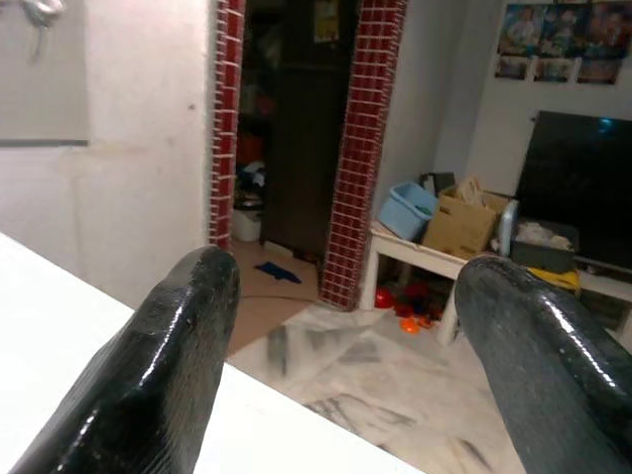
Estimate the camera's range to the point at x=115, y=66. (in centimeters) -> 73.3 cm
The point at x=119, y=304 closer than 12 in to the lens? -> no
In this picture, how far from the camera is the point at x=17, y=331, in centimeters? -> 37.7 cm
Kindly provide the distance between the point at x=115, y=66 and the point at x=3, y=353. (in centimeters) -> 57.1 cm
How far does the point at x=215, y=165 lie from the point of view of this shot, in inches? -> 36.5 in
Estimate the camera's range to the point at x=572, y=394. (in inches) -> 2.5 in
